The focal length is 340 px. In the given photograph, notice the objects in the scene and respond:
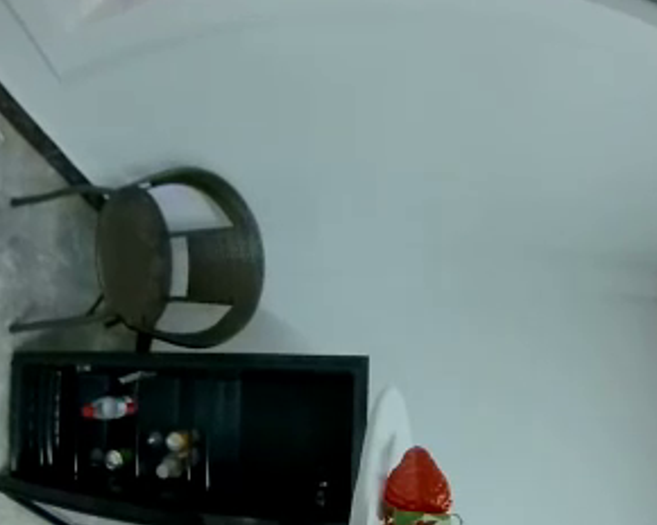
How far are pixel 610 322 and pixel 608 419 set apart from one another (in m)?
0.47

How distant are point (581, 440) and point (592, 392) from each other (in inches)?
8.78

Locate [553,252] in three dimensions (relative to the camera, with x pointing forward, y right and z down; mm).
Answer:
(1420, 1012, -101)

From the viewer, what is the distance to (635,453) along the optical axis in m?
1.02

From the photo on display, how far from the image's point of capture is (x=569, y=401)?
117.3cm

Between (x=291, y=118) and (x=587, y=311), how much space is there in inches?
57.67

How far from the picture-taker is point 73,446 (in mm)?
859

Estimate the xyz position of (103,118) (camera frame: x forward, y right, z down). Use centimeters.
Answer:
(97.9, -66.8, -47.2)

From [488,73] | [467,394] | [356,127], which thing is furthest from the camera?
[467,394]

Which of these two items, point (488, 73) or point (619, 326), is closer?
point (488, 73)

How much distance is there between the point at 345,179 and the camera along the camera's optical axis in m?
1.22

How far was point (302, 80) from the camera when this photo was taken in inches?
35.64

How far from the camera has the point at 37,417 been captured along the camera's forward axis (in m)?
0.83

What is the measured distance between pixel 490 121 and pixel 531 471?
1.28 m

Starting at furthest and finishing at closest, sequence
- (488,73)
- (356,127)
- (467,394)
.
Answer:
(467,394) > (356,127) > (488,73)

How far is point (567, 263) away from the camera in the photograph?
1.47 meters

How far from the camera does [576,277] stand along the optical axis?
4.710 ft

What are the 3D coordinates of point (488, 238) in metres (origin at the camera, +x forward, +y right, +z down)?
(1.411, 0.669, -0.127)

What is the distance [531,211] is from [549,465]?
103.0 cm

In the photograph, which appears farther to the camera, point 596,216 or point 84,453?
point 596,216

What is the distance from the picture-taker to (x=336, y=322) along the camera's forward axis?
1.42m

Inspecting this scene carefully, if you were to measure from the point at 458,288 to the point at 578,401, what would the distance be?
73.4 centimetres
